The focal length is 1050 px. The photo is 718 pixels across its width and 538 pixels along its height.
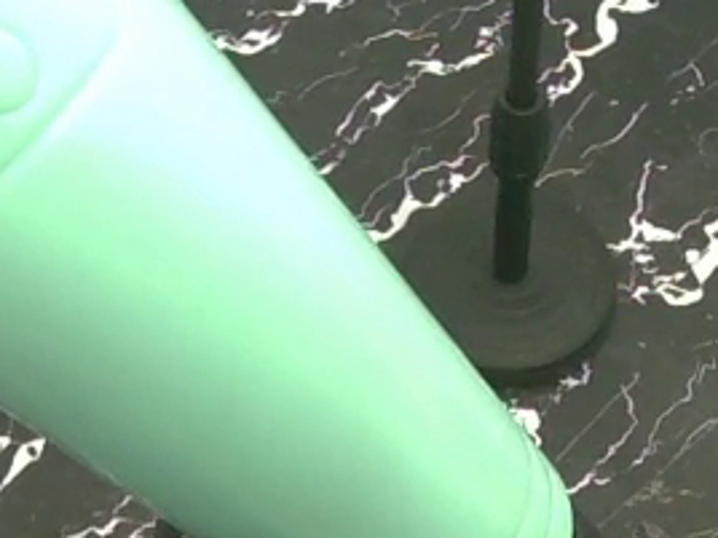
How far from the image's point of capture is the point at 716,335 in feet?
1.697

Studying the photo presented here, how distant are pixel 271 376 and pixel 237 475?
0.44 inches

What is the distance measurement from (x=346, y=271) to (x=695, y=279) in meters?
0.471

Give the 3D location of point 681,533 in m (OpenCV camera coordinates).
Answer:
(0.149, 0.122, 0.464)

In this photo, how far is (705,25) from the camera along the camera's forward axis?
2.050ft

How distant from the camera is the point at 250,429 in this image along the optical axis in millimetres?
94

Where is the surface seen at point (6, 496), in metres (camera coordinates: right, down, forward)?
(-0.169, 0.110, 0.507)

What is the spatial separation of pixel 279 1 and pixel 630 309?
0.947 ft

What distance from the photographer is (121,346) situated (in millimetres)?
85

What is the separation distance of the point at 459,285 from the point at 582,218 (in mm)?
80

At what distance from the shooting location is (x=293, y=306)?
92mm

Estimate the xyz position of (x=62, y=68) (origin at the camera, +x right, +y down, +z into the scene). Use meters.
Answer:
(-0.020, -0.014, 0.077)

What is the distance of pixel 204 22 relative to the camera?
2.159ft

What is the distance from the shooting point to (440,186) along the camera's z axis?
0.580 metres

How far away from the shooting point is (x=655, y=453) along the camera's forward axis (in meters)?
0.487

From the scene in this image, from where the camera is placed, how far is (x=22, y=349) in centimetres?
8.4

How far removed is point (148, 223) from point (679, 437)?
44.9 cm

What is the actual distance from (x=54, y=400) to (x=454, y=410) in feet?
0.133
